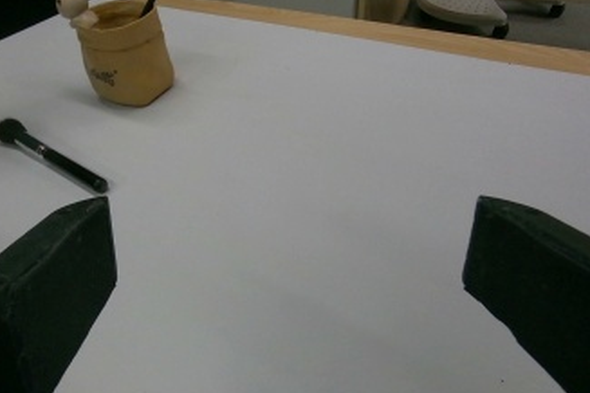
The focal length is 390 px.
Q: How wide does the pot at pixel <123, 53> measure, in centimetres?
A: 7.6 centimetres or so.
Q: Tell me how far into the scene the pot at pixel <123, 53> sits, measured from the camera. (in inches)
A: 13.4 inches.
